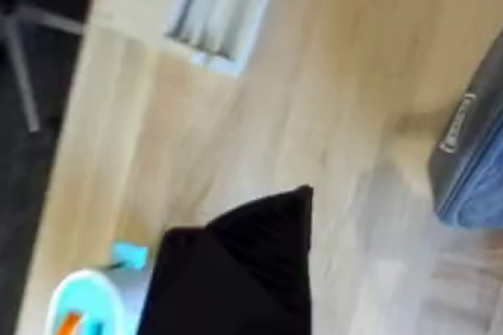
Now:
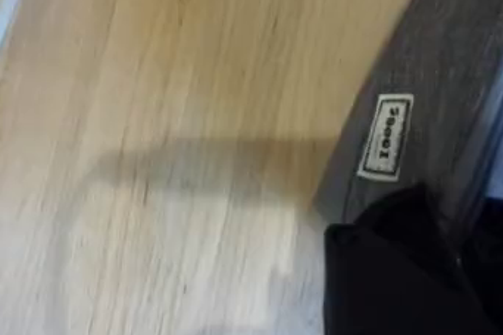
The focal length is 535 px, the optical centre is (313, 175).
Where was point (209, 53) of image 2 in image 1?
[369, 63]
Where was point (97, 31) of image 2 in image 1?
[300, 50]
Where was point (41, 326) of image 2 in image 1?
hidden
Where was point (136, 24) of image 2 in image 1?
[323, 44]
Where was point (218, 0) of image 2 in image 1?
[377, 26]
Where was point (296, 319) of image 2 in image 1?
[417, 249]
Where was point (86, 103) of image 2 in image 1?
[291, 97]
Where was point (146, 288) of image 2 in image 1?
[322, 218]
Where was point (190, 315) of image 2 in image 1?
[348, 238]
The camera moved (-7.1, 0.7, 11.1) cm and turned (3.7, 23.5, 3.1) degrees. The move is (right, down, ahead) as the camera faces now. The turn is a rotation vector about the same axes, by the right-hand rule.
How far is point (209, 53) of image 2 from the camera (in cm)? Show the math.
Match in image 1: (369, 63)
Lens distortion: small
Without the rotation = (369, 63) rotated by (-3.7, -23.5, -3.1) degrees = (139, 98)
Parallax in x = 139 − 209 = -70 px
Pixels from centre = 139 − 313 = -174 px
Depth = (focal length × move right − pixels from centre × move ahead) / parallax = (535 × (-7.1) − (-174) × 11.1) / (-70) = (-3798.5 − (-1931.4)) / (-70) = -1867.1 / (-70) = 26.7 cm
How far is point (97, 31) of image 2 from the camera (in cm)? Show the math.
Match in image 1: (300, 50)
Lens distortion: small
Without the rotation = (300, 50) rotated by (-3.7, -23.5, -3.1) degrees = (60, 83)
Parallax in y = 83 − 31 = 52 px
Pixels from centre = 83 − 175 = -92 px
Depth = (focal length × move down − pixels from centre × move ahead) / parallax = (535 × 0.7 − (-92) × 11.1) / 52 = (374.5 − (-1021.2)) / 52 = 1395.7 / 52 = 26.8 cm
